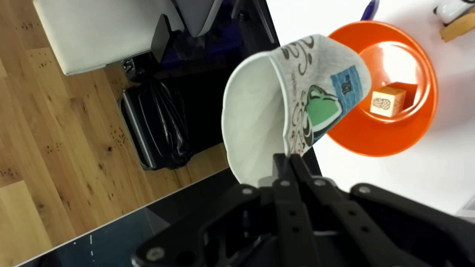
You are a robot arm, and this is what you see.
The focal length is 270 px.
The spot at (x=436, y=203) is 0.0 centimeters above the table.
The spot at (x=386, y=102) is 3.4 centimeters above the table.
